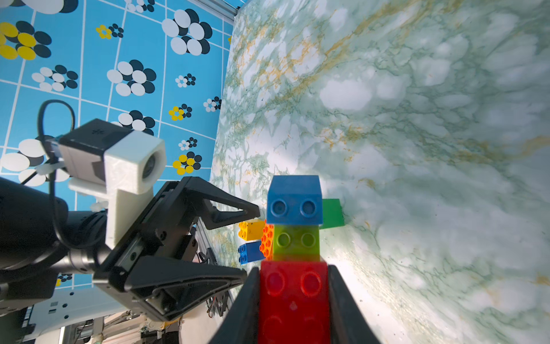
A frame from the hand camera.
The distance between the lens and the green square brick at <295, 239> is 103 mm.
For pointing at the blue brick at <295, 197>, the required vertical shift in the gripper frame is up.
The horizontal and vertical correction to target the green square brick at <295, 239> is 4 mm to the right and 10 mm up.
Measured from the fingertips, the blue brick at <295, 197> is 37 mm away.
